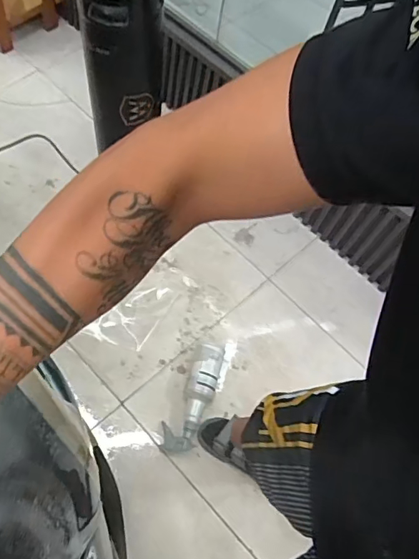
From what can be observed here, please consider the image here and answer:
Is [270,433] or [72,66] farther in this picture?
[72,66]

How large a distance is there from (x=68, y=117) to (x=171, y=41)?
52.4cm

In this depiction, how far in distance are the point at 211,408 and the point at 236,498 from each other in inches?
9.59

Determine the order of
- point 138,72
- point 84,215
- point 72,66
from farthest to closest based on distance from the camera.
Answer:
point 72,66 > point 138,72 > point 84,215

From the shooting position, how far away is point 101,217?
262mm

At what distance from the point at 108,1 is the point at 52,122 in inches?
33.69

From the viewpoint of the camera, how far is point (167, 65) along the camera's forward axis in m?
1.731

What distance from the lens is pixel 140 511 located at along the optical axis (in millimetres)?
1183

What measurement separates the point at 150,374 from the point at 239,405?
27.4cm

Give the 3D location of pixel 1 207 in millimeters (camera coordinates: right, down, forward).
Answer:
(-716, -247, 1574)

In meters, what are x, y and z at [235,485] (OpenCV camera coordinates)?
(0.067, 0.563, 1.269)

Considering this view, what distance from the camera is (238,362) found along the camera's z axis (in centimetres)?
143.6

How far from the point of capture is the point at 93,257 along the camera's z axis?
262mm

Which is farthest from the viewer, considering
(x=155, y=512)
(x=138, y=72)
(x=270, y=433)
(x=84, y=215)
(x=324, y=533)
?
(x=138, y=72)

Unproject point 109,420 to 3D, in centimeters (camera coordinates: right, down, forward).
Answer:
(-27.8, 39.1, 126.3)

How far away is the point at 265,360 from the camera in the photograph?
146.0 centimetres

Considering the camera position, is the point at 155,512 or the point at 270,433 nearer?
the point at 270,433

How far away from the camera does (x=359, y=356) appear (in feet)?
4.983

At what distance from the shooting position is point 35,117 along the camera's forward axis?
1.889 meters

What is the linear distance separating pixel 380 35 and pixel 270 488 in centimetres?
59.4

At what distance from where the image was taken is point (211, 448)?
1.273 meters

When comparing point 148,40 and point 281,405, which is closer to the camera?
point 281,405

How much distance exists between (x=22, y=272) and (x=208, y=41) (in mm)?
1650
